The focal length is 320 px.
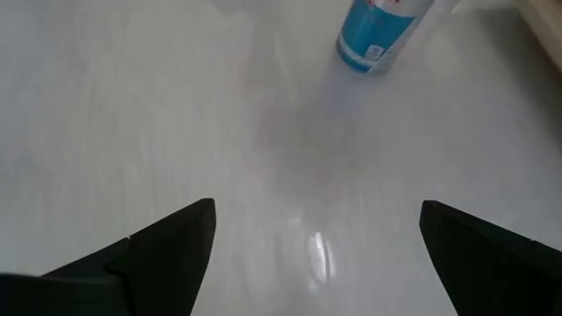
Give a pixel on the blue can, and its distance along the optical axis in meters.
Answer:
(380, 24), 0.222 meters

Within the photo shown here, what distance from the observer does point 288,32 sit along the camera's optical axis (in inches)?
11.23

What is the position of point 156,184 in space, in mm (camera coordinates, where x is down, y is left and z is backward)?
(17, 83, -215)

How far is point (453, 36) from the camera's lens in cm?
31.4

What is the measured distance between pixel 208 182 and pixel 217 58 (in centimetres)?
10.7

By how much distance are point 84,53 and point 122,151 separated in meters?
0.092

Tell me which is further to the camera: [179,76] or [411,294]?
[179,76]

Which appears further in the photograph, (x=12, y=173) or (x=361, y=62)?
(x=361, y=62)

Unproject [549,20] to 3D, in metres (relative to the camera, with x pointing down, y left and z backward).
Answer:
(-0.119, -0.231, -0.265)

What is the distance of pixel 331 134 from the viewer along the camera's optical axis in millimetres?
248

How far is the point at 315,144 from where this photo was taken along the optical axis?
0.797 ft

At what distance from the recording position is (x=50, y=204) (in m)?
0.203

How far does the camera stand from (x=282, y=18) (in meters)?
0.292

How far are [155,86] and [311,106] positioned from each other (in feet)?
0.397

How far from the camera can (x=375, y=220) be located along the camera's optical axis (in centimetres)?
22.4

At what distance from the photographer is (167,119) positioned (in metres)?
0.235

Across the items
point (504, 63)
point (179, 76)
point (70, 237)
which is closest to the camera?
point (70, 237)

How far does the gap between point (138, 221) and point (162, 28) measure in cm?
16.2
